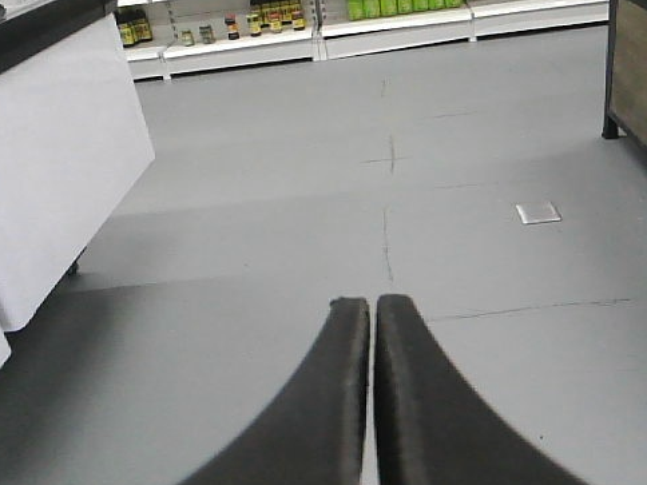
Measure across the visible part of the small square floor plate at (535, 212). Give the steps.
Actual size ≈ 11.5 cm
Edge pixels: (519, 214), (558, 211)
Apparent size = √((558 − 519)² + (214 − 211)²) = 39 px
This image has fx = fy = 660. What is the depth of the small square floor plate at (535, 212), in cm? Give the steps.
Distance from the camera = focal length × actual size ÷ apparent size = 660 × 11.5 ÷ 39 = 194.6 cm
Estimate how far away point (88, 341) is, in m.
1.722
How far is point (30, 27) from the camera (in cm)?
134.9
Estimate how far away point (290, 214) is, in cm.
221.3
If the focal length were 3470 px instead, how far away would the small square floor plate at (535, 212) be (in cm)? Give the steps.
Distance from the camera = focal length × actual size ÷ apparent size = 3470 × 11.5 ÷ 39 = 1023.2 cm
